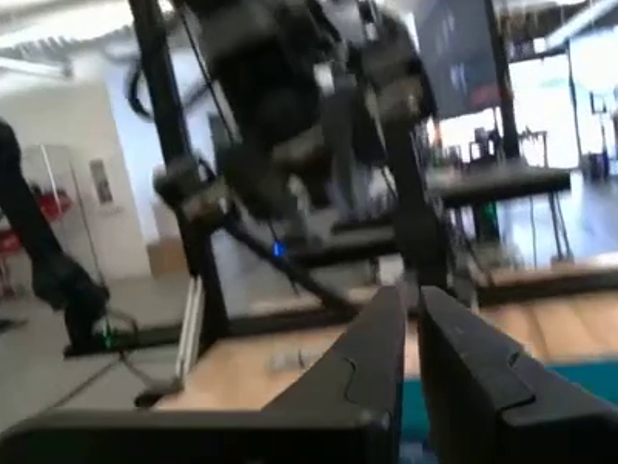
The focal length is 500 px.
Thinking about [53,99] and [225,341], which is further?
[53,99]

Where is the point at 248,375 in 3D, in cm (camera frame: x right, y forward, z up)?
(-7.7, 68.6, -19.1)

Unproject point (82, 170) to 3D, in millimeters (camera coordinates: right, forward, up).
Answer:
(-2156, 5078, 600)

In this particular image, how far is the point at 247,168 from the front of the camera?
319 mm

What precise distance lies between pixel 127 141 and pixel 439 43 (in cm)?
425.5

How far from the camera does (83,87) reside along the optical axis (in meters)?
5.047

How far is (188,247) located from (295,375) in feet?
0.927

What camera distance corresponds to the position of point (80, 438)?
0.038 m

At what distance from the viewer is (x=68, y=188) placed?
5.083 metres

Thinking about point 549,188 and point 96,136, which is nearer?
point 549,188

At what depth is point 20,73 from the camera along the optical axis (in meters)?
4.983

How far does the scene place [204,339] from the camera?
0.820 m

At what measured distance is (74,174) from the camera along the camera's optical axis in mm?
5077

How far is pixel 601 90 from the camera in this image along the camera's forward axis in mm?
4491

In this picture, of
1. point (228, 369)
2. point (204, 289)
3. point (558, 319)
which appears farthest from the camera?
point (204, 289)

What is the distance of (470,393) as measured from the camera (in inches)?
2.54

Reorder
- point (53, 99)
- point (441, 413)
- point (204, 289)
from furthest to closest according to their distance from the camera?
point (53, 99) > point (204, 289) > point (441, 413)

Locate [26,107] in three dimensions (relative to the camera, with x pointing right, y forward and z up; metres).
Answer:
(-2.637, 5.011, 1.186)

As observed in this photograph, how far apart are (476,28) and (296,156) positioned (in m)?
1.032

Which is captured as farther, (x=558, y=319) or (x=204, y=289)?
(x=204, y=289)

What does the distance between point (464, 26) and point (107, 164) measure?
14.807ft

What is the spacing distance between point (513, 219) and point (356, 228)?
2.706 metres

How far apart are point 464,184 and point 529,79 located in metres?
4.037
